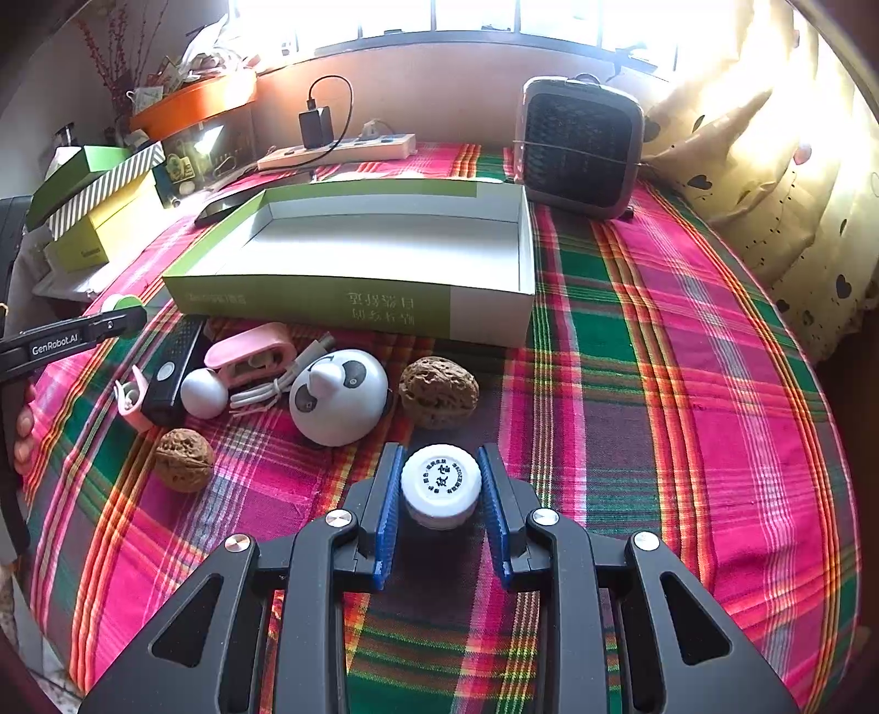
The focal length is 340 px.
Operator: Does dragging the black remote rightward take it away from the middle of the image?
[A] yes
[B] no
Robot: [B]
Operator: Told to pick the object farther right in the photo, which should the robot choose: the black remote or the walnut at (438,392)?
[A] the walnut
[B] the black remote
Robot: [A]
